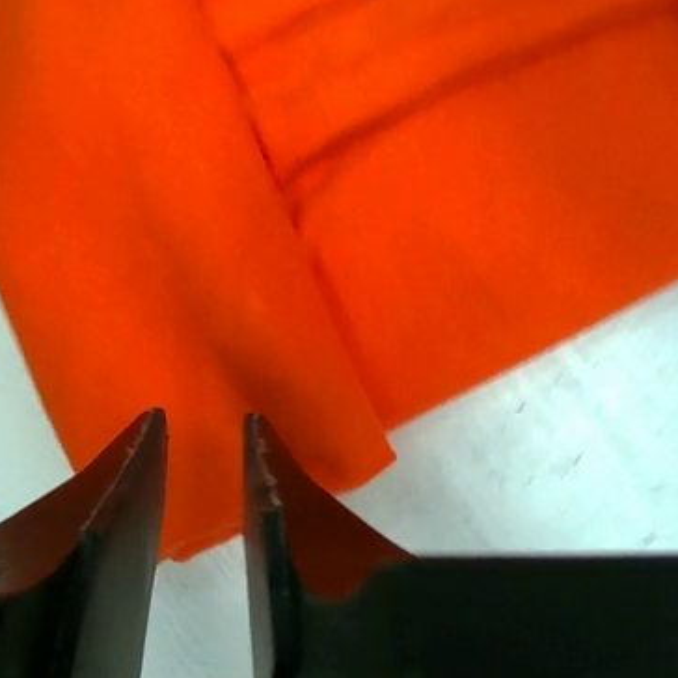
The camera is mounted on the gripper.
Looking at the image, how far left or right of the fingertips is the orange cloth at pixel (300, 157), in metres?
0.024 right
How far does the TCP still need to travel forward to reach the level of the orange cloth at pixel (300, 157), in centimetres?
8.3
